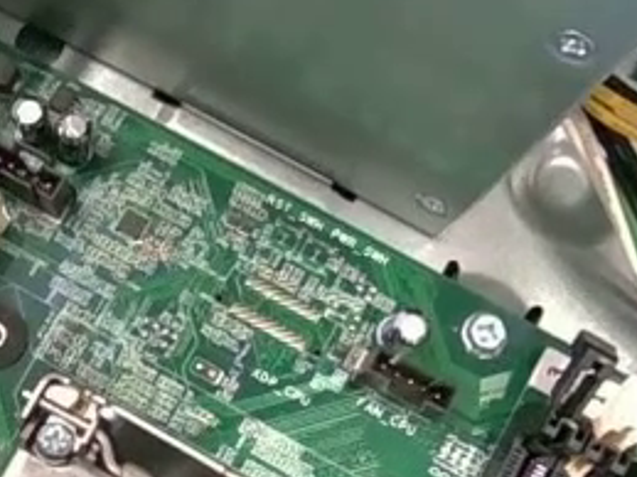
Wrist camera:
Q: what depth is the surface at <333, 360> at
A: approximately 18.0 cm
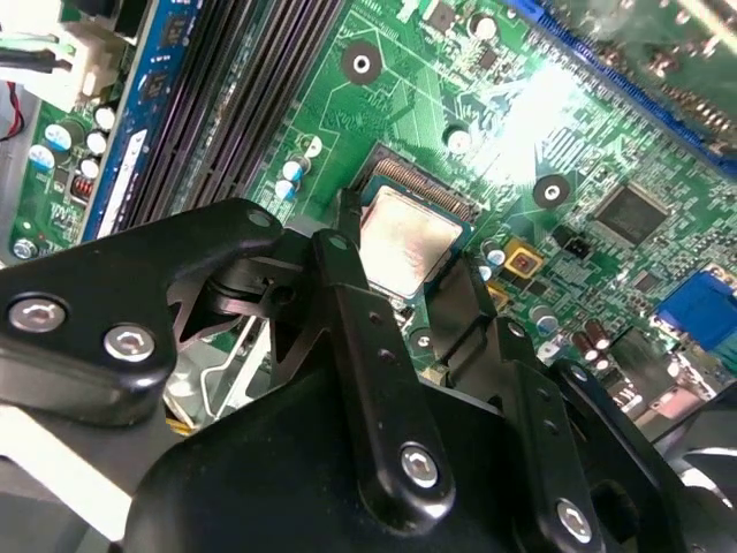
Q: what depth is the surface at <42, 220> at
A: approximately 16.5 cm
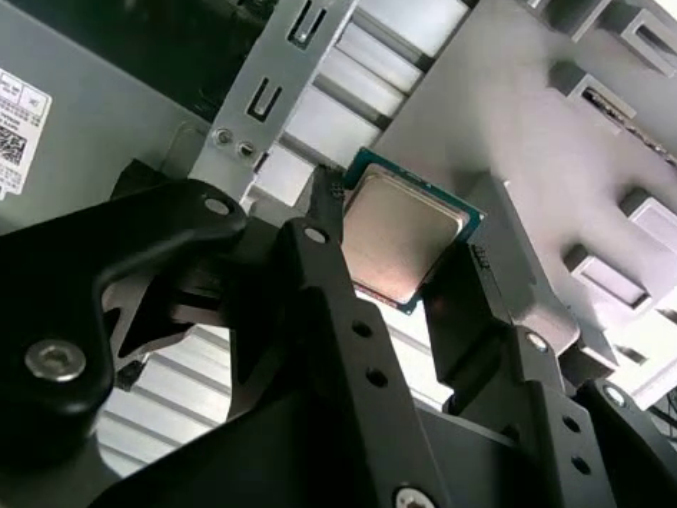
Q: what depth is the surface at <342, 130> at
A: approximately 33.3 cm
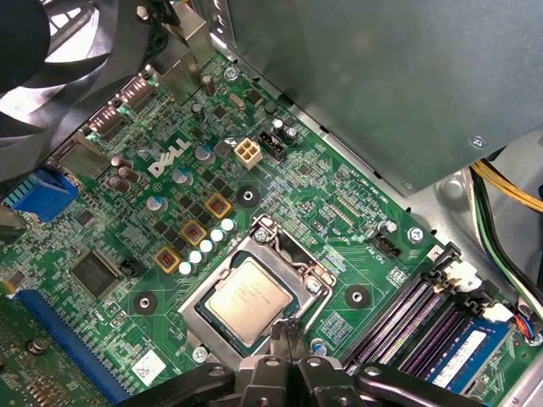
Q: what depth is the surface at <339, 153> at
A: approximately 18.8 cm
